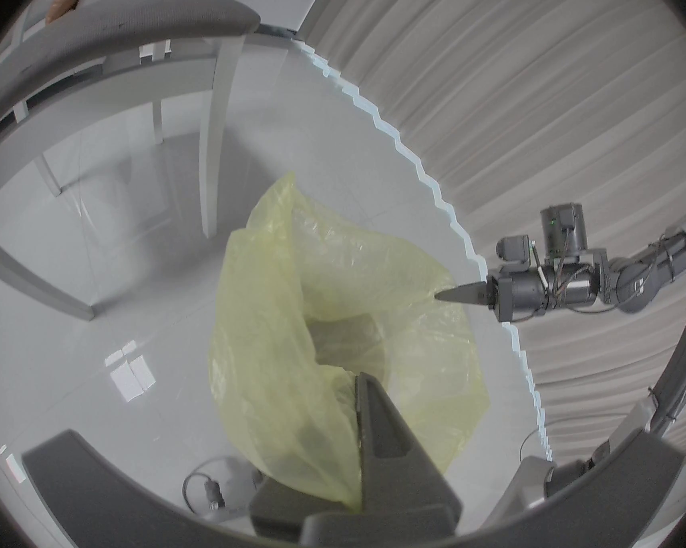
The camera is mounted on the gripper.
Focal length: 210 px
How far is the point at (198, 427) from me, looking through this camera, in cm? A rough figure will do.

Depth: 30 centimeters.

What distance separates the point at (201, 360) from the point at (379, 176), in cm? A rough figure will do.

Just about 95 centimeters.

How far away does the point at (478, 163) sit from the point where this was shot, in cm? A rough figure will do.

The point at (478, 163) sits about 91 centimeters away.

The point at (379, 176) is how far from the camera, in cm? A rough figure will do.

About 90 centimeters.

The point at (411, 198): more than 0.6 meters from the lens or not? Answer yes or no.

yes

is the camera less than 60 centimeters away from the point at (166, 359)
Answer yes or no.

yes

